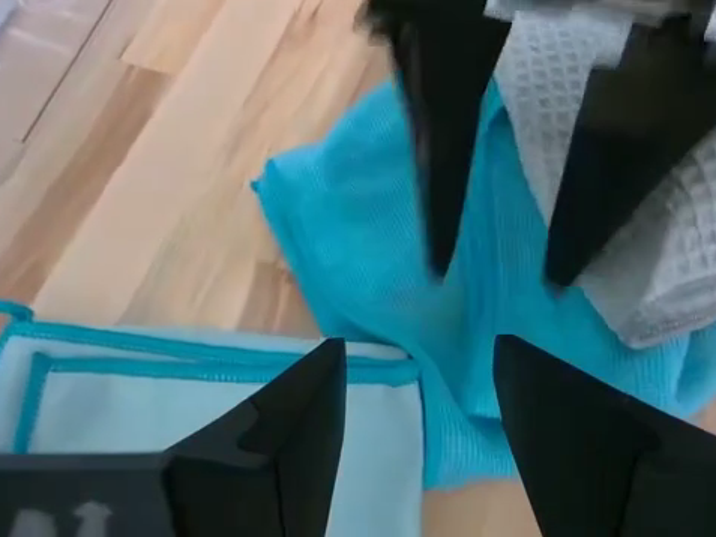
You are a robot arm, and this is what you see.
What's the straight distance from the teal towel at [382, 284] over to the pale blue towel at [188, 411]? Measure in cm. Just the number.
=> 9.7
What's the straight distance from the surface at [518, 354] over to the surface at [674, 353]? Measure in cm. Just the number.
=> 11.4
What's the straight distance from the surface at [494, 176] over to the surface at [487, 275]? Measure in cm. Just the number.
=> 4.4
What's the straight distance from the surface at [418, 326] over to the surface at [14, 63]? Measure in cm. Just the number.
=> 27.3
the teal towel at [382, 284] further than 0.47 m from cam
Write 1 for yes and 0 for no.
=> 0
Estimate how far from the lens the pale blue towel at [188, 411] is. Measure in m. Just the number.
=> 0.200
